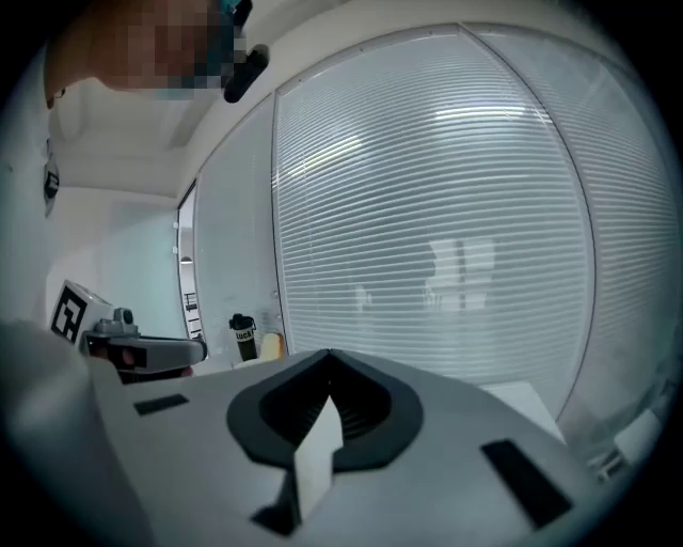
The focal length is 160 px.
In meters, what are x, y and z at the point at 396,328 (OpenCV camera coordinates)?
(0.172, 0.175, 0.459)

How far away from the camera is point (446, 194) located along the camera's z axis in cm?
36.9

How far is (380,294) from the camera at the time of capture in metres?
0.478

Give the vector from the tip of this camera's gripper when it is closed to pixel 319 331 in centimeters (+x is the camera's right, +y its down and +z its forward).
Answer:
(-7.0, 17.8, 48.3)

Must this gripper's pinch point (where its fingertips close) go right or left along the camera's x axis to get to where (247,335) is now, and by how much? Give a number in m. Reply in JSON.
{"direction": "left", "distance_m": 0.385}

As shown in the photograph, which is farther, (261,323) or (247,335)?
(261,323)

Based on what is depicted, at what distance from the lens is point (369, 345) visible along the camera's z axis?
50.0 centimetres

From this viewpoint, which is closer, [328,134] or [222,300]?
[328,134]

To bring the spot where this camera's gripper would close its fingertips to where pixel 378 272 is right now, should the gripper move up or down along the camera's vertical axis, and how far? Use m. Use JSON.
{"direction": "up", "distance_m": 0.047}

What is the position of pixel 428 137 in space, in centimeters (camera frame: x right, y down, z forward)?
(26.9, -40.6, 37.0)

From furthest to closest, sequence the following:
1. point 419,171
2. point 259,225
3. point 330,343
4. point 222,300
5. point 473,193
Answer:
point 222,300
point 259,225
point 330,343
point 419,171
point 473,193

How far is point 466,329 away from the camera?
14.31 inches

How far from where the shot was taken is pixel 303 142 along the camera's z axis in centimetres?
57.9

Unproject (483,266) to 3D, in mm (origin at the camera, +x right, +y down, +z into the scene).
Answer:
(374, -12, 337)

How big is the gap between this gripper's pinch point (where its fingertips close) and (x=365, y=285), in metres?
0.403

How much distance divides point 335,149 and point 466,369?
0.852 metres

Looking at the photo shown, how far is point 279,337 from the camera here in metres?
0.614

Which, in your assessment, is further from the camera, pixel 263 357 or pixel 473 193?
pixel 263 357

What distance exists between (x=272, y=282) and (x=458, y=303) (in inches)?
27.40

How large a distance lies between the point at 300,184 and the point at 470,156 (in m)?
0.591

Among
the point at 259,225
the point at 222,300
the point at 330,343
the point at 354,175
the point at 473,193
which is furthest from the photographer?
the point at 222,300

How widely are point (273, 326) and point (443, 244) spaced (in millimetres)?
744

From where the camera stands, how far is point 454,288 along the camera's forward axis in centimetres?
37.9

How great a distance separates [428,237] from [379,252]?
146 mm

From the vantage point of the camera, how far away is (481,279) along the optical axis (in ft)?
1.121

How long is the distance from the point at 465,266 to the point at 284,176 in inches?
29.57

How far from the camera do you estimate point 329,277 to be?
1.831ft
